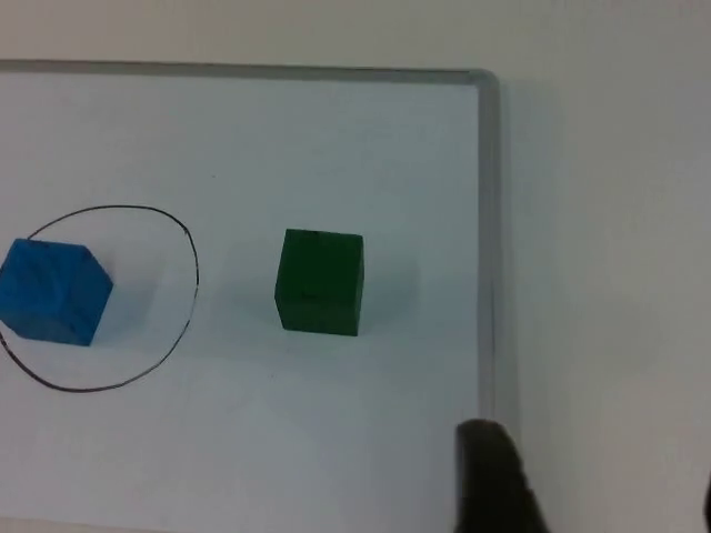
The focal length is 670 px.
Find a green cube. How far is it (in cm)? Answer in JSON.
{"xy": [319, 280], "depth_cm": 40.7}
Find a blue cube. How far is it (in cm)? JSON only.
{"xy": [56, 288], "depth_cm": 41.5}
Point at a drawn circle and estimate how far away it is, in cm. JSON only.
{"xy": [167, 215], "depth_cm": 50.2}
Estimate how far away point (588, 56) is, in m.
0.564
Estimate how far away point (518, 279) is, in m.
0.463
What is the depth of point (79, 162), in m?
0.534
